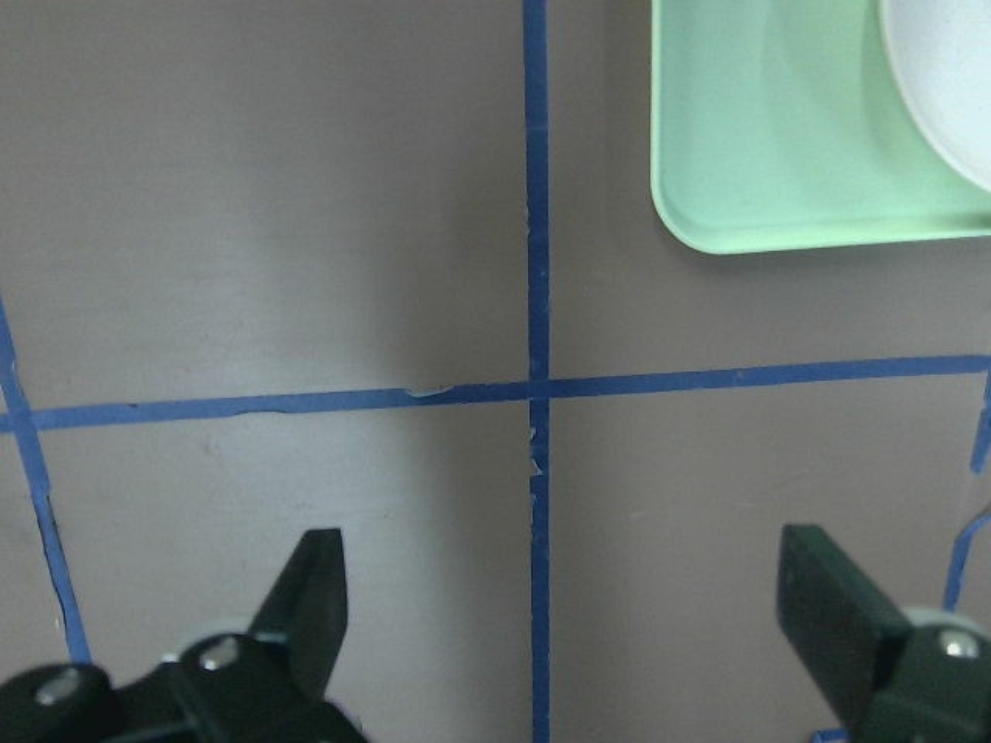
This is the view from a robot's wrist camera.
Is the mint-green tray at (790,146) less than 21 inches from where the fingers end? (yes/no)

yes

Determine whether the white plate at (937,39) is positioned to the right of the gripper in the frame. (yes/no)

yes

fingertips to the white plate, forward component along the approach axis only? Report lengths in inches.

approximately 7.6 inches

